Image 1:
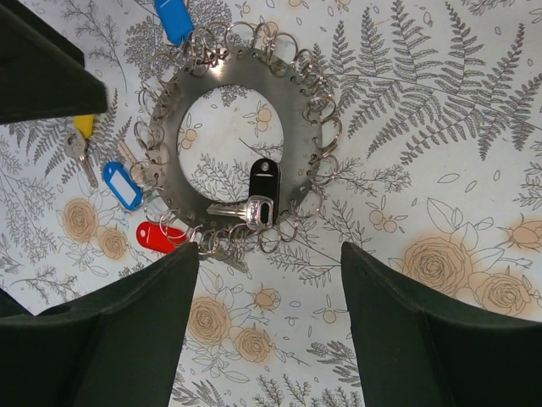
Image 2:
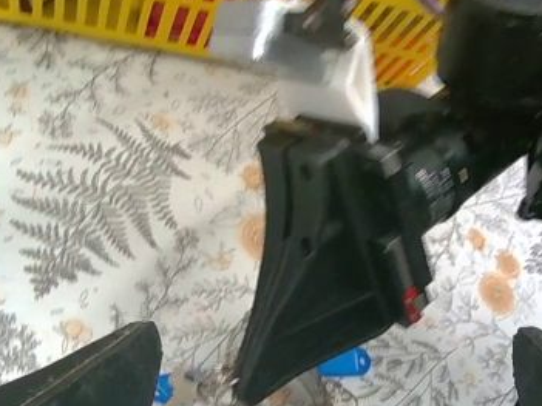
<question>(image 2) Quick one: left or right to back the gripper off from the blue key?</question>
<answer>Left</answer>
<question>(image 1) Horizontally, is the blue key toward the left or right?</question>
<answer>Left</answer>
